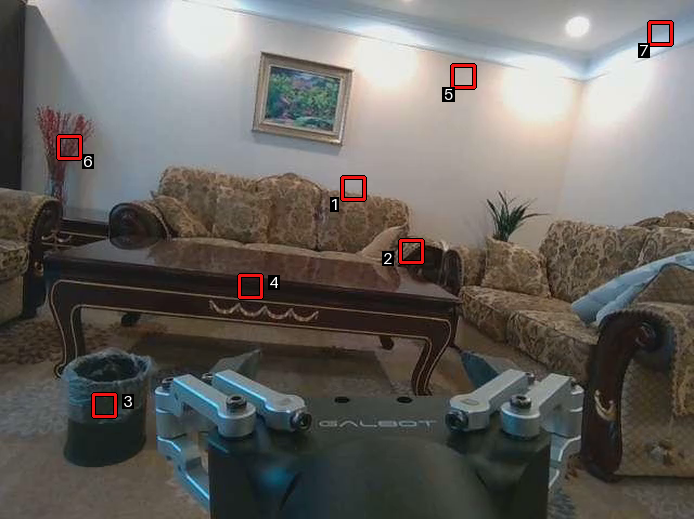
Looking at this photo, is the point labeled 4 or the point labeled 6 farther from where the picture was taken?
point labeled 6
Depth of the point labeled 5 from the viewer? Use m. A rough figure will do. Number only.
3.8
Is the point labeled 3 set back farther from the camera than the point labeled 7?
no
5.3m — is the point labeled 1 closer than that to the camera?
yes
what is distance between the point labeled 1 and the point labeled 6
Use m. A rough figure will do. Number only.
2.3
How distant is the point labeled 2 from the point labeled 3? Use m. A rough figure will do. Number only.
2.2
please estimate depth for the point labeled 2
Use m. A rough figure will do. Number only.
3.0
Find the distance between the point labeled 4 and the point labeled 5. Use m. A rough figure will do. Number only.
3.1
